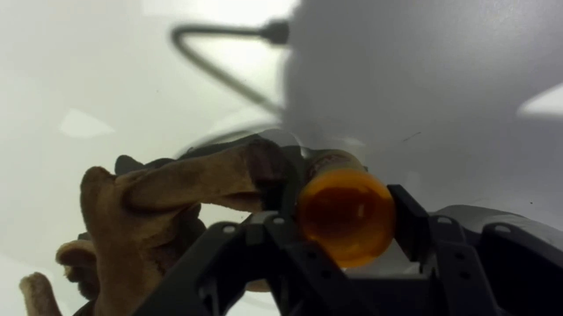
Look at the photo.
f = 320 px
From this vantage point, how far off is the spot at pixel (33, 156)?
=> In this image, the depth of the spot at pixel (33, 156) is roughly 22.4 centimetres.
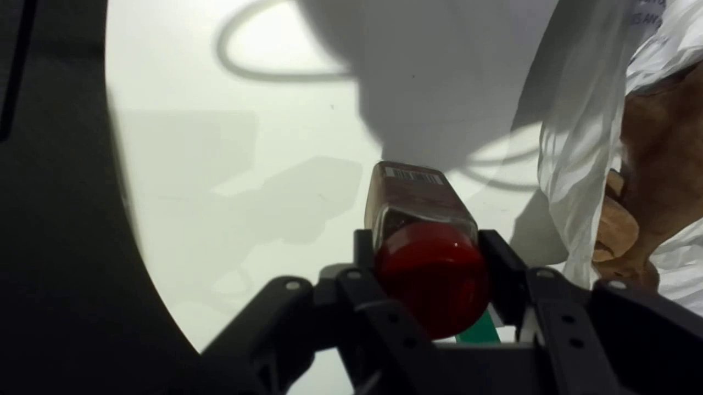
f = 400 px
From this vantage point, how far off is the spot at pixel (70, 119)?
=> In this image, the depth of the spot at pixel (70, 119) is roughly 32.1 centimetres.
